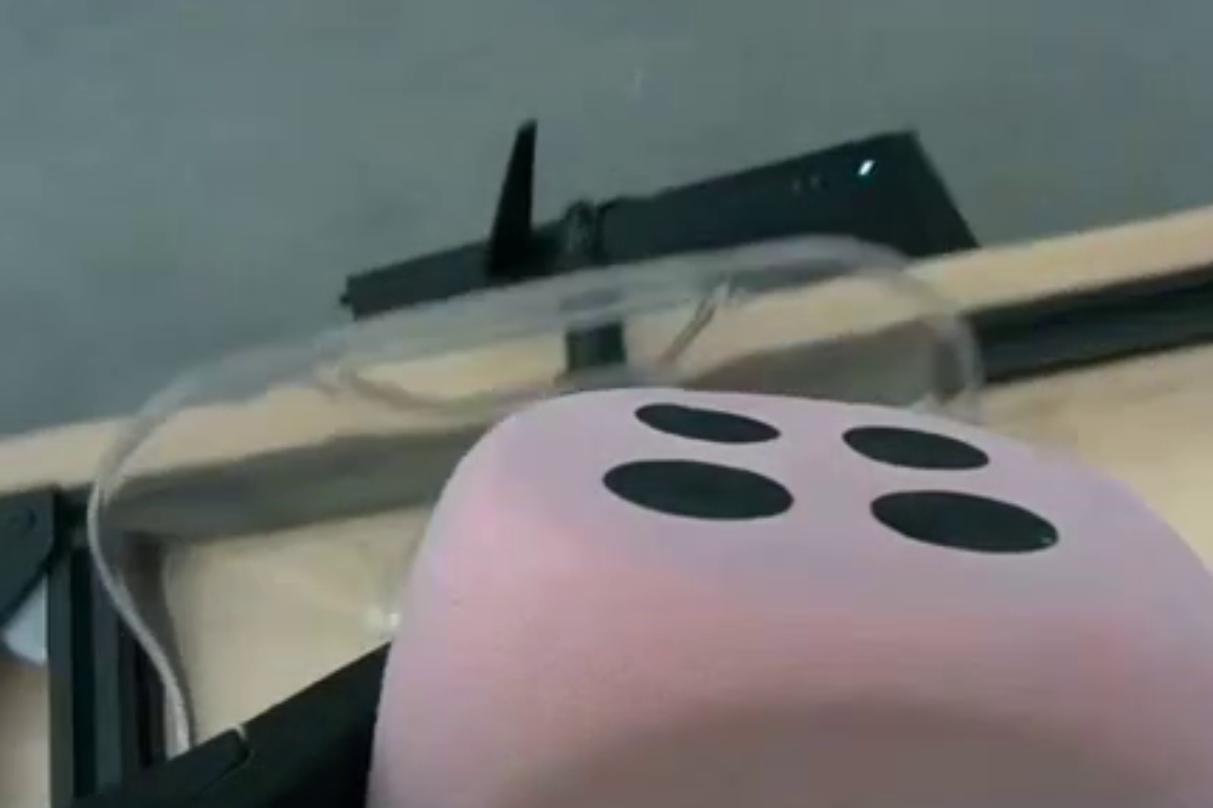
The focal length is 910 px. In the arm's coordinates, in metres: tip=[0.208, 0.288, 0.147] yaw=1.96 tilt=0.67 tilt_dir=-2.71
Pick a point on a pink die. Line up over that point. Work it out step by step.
Pink die: at (817, 722)
Where the gripper would land: (807, 657)
Gap right in the picture ~ -0.001 m
Gap up in the picture ~ -0.011 m
Picture right, in the arm's axes = (cos(yaw), sin(yaw)) = (cos(1.96), sin(1.96)) = (-0.379, 0.925)
Picture up, in the arm's axes = (-sin(yaw), cos(yaw)) = (-0.925, -0.379)
Move = gap right * picture right + gap up * picture up = -0.001 * (-0.379, 0.925) + (-0.011) * (-0.925, -0.379) = (0.011, 0.003) m
Target = tip + move = (0.208, 0.288) + (0.011, 0.003) = (0.219, 0.291) m
Length of the move = sqrt(0.011**2 + 0.003**2) = 0.011 m
Lined up before the move (within 0.02 m)? 0.011 < 0.02, so yes
